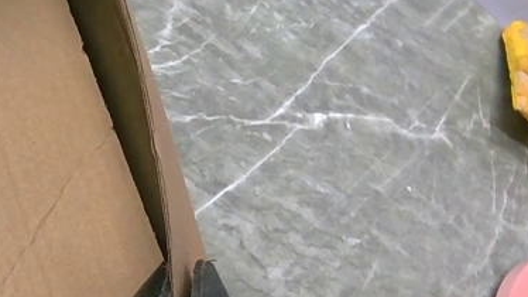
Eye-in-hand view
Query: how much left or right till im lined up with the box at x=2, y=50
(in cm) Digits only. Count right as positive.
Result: -5.6
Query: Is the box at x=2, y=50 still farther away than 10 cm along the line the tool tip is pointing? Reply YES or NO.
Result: NO
